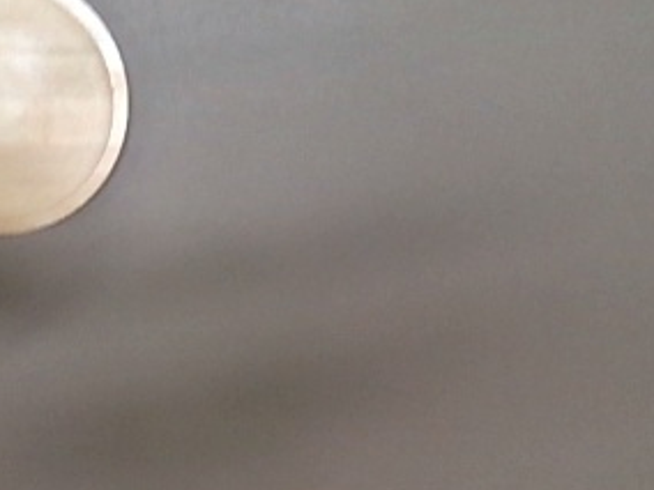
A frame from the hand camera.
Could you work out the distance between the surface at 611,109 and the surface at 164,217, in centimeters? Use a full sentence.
The distance of the surface at 611,109 from the surface at 164,217 is about 24.8 cm.
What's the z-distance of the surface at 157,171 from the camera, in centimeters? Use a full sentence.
From the lens, the surface at 157,171 is about 47.2 cm away.
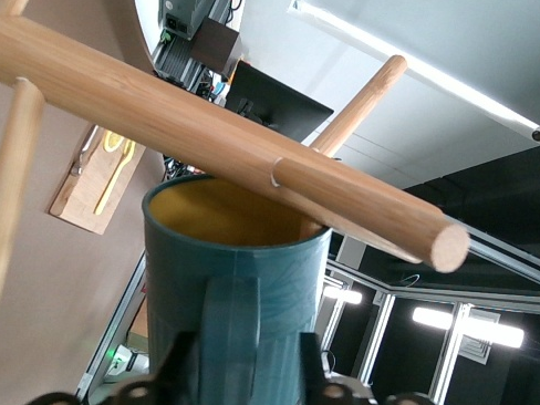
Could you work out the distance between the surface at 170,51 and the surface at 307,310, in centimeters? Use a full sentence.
The distance of the surface at 170,51 from the surface at 307,310 is about 74.5 cm.
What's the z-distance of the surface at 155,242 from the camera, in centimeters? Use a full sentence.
From the lens, the surface at 155,242 is about 16.1 cm away.
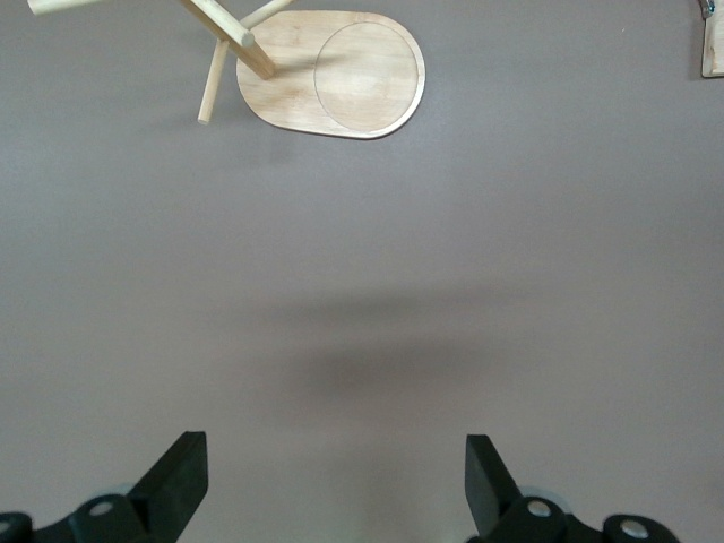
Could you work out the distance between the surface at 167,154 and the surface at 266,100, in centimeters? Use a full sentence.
The distance of the surface at 167,154 from the surface at 266,100 is about 13.6 cm.
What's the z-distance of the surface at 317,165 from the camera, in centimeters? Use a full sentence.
From the lens, the surface at 317,165 is about 51.8 cm away.
